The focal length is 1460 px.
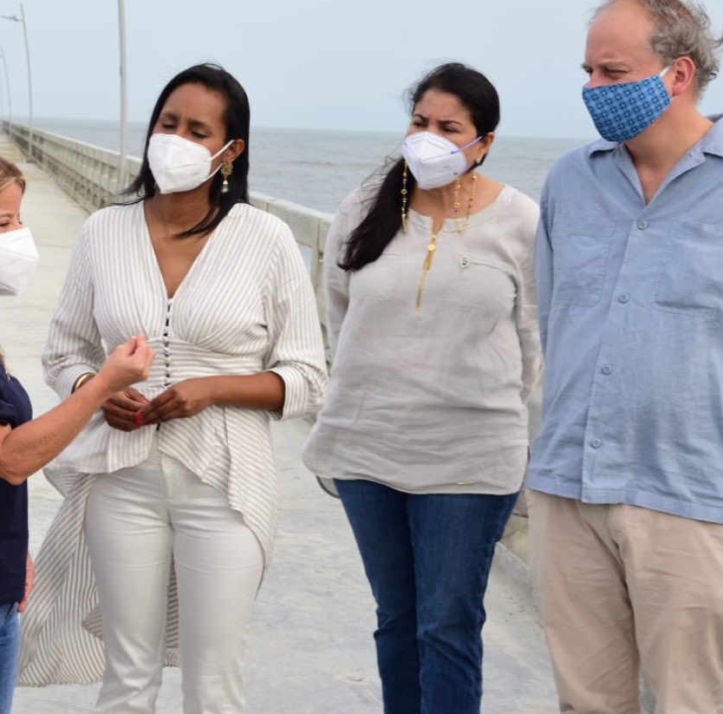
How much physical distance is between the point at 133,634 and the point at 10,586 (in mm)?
610

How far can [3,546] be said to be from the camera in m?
2.84

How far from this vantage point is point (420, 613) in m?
3.63

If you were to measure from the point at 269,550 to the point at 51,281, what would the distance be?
1203 centimetres

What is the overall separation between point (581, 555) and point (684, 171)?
822 mm

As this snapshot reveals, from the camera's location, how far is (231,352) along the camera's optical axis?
3.42m

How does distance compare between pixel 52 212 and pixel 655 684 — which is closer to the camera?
pixel 655 684

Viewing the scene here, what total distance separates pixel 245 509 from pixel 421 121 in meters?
1.09

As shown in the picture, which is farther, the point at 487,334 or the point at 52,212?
the point at 52,212

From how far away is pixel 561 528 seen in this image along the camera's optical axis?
3.09 m

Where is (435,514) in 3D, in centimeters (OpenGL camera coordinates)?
(18, -39, -359)

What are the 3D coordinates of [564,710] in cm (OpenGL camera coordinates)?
(44, -76, -317)

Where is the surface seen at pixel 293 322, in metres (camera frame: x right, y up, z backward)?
(-0.16, 0.08, -3.50)

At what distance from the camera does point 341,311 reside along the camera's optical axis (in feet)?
13.0

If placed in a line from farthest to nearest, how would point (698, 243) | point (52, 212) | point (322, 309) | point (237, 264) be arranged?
point (52, 212)
point (322, 309)
point (237, 264)
point (698, 243)

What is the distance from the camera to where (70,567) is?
3519mm

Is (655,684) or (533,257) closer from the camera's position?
(655,684)

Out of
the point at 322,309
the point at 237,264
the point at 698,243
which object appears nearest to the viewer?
the point at 698,243

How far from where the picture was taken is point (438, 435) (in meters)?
3.60

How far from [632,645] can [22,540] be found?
1.29 meters

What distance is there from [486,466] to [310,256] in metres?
5.14

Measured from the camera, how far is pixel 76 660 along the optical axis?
11.8 ft

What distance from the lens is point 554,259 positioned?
3.17m
